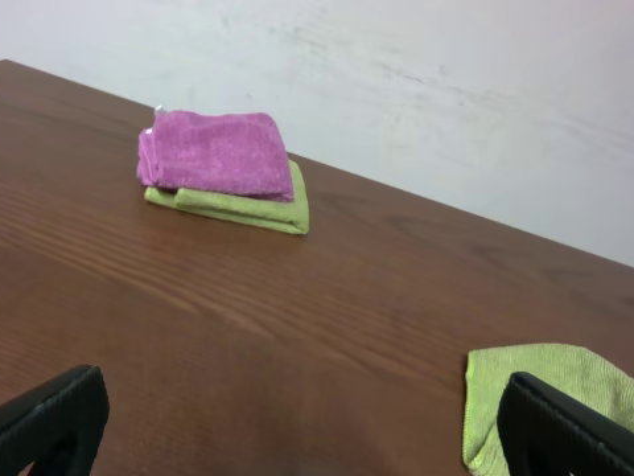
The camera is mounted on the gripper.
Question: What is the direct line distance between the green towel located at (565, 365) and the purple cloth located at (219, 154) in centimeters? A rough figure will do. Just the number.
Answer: 38

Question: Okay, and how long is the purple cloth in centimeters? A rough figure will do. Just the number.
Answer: 15

